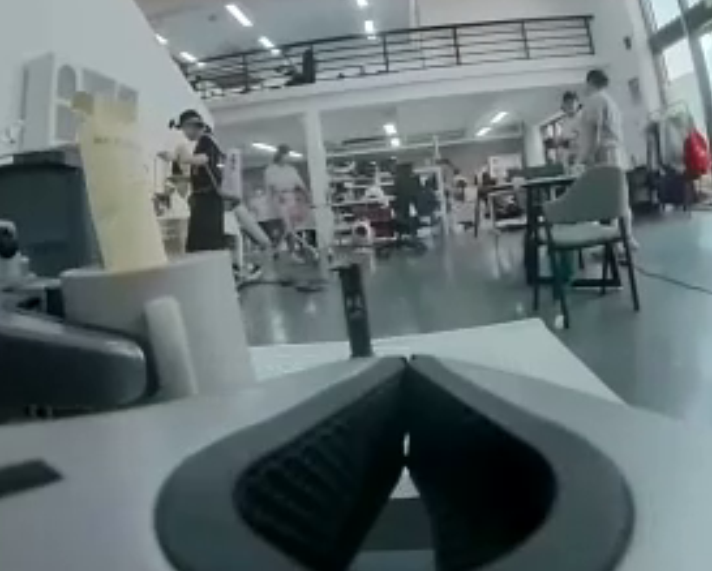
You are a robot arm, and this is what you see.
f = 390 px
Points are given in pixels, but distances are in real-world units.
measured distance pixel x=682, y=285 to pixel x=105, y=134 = 275 cm
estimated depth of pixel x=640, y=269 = 243 cm
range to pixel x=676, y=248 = 271 cm
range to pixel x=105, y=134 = 20 cm
